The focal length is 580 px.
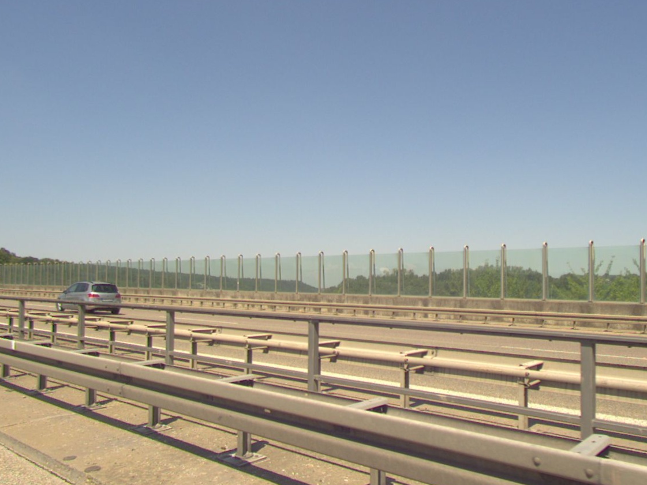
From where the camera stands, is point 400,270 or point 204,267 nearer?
point 400,270

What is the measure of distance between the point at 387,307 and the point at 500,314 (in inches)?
288

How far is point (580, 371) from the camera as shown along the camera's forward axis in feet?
33.8

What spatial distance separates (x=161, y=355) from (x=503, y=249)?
60.7 ft

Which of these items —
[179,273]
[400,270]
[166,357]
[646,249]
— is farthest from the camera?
[179,273]

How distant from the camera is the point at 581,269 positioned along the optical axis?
23.7 meters

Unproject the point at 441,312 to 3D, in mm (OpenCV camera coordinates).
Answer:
(5559, 3173, 26581)

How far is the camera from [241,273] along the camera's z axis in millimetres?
40156

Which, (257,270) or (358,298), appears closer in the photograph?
(358,298)

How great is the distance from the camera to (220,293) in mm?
41581

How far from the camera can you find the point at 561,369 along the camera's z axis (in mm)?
10500

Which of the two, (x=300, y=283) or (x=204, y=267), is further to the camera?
(x=204, y=267)

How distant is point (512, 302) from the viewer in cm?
2544

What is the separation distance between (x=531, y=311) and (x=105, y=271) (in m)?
41.5

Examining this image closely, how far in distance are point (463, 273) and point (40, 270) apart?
5392cm

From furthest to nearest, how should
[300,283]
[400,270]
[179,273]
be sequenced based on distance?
[179,273] → [300,283] → [400,270]

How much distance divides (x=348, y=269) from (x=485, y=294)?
789 centimetres

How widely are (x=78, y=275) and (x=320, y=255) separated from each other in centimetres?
3394

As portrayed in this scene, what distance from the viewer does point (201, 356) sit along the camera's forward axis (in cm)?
1193

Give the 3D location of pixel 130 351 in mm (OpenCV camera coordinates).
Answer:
(-3846, 2121, 11670)

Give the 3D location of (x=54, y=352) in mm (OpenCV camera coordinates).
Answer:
(-5167, 2073, 11372)

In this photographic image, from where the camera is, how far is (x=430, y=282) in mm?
28813

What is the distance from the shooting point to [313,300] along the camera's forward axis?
34417mm
